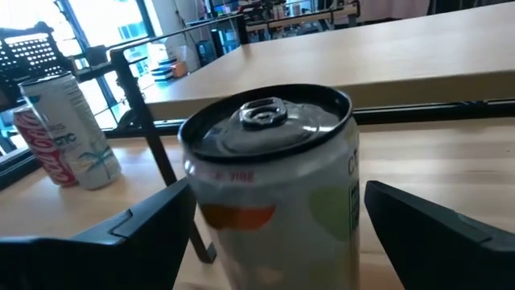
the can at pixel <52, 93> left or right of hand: left
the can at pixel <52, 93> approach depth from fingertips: 21.1 cm
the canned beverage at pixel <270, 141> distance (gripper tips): 3.4 cm
